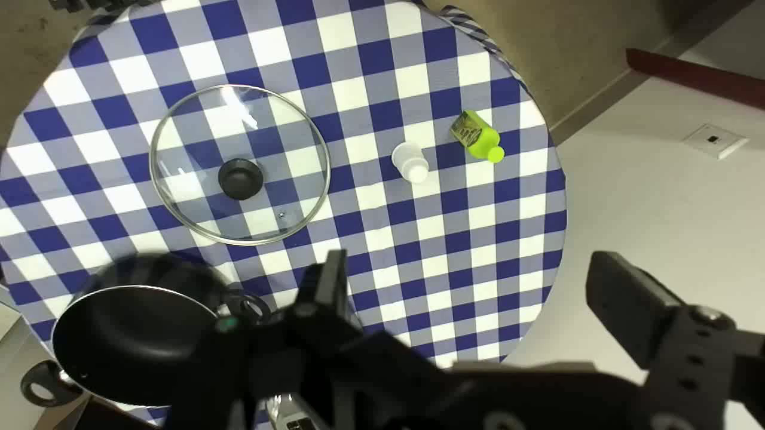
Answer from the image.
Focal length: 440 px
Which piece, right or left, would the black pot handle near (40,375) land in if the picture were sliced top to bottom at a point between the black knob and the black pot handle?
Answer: left
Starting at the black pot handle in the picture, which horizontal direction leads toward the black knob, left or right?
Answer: right
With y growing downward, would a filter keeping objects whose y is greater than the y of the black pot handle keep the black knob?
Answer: no
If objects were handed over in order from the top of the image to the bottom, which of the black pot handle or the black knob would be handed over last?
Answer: the black pot handle
